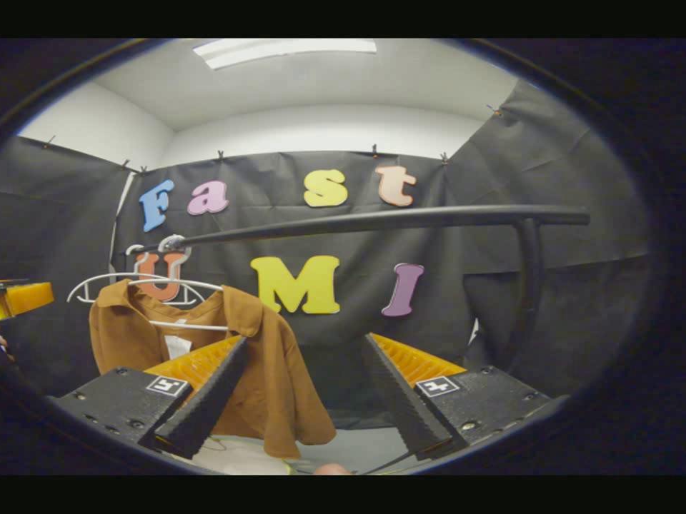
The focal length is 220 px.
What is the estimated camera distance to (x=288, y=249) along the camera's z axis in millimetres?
883

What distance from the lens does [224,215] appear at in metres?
0.83

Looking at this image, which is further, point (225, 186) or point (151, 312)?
point (225, 186)

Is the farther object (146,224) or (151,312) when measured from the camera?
(146,224)

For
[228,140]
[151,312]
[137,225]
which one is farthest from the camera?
[228,140]

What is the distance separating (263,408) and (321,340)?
58.8 cm

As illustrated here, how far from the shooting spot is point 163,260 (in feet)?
2.24

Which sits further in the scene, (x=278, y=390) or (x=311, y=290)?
(x=311, y=290)

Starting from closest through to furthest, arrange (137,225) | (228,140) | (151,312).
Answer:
(151,312)
(137,225)
(228,140)

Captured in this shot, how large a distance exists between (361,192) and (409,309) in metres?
0.62

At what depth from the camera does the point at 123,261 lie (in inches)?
22.19

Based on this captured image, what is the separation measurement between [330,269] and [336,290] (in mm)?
100

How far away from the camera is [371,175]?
3.159 feet

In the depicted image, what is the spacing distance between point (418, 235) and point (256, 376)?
2.774 ft

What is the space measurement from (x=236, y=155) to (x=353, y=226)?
1.04m

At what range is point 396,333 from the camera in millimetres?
872

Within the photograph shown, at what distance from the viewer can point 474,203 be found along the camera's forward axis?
0.79 m

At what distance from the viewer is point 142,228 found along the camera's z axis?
0.64 metres

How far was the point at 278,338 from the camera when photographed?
1.064 ft

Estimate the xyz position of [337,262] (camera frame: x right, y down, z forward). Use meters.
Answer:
(-0.022, 0.025, 0.896)

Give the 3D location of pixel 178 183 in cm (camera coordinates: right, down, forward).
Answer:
(-74.2, -42.8, 72.7)

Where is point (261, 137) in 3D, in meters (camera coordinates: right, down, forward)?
(-0.407, -0.775, 0.951)

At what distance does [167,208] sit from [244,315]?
82.6 centimetres
